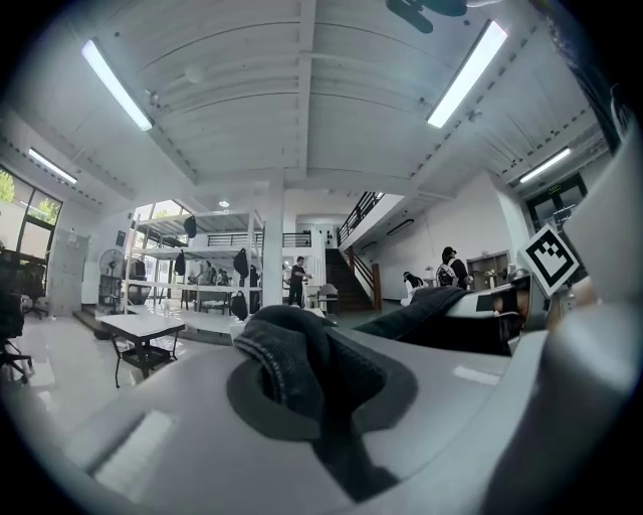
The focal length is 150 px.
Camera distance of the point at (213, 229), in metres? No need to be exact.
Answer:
Somewhere near 1.95 metres.
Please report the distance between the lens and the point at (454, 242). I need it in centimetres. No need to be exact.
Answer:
272 centimetres or so.
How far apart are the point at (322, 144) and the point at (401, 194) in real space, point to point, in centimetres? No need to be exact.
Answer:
About 176 centimetres, straight-line.
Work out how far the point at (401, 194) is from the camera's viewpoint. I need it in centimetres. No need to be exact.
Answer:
Depth: 257 centimetres.
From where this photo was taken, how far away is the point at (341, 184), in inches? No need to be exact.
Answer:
The camera is 91 inches from the point at (341, 184).
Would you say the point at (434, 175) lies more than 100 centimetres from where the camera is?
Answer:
yes
